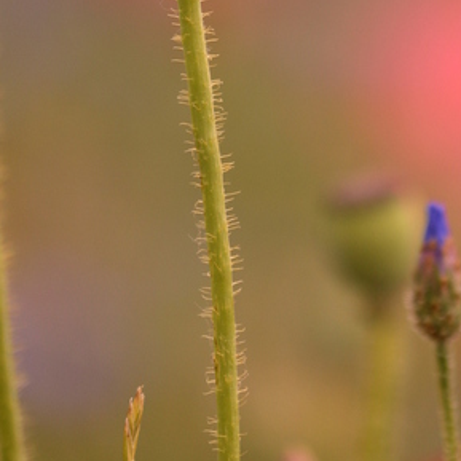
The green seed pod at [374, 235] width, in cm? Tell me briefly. I'd estimate 1.2 centimeters.
